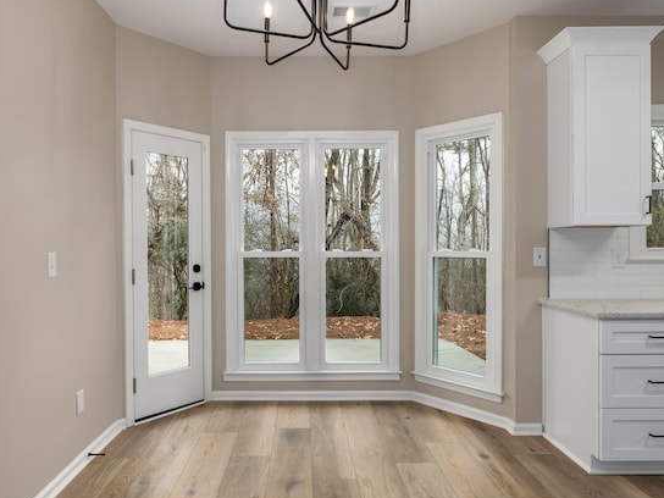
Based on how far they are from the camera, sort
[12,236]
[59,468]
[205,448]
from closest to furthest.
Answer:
[12,236] < [59,468] < [205,448]

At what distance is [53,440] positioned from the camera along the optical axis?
8.25ft

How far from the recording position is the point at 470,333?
149 inches

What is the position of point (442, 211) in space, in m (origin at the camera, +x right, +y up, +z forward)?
(0.86, 0.29, 3.96)

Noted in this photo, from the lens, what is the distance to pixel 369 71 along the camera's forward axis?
159 inches

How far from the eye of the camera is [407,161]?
4050 millimetres

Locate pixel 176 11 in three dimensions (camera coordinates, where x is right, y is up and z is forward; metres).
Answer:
(-1.01, 1.54, 3.24)

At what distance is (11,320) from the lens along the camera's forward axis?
7.09 feet

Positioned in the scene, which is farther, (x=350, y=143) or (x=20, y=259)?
(x=350, y=143)

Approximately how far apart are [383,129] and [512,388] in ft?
7.01

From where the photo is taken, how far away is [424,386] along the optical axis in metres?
4.01

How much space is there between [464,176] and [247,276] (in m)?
1.86

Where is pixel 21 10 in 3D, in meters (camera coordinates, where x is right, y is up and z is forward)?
(-1.41, 1.08, 2.25)

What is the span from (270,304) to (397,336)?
3.45 feet

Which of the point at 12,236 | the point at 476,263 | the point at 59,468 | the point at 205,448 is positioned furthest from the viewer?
the point at 476,263

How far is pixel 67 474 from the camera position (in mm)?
2632

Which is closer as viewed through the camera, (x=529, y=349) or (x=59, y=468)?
(x=59, y=468)

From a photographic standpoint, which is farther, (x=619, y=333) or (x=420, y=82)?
(x=420, y=82)

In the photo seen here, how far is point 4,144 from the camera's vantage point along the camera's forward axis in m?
2.12

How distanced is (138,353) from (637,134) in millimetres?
3481

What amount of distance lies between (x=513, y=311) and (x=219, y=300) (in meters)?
2.20

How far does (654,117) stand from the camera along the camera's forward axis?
3411 millimetres

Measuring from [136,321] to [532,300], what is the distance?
2.70m
